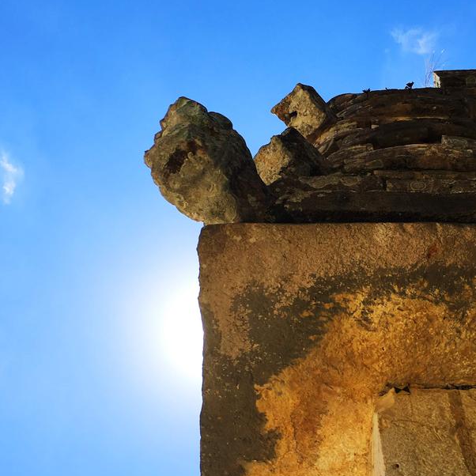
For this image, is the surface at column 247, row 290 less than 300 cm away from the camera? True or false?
True.

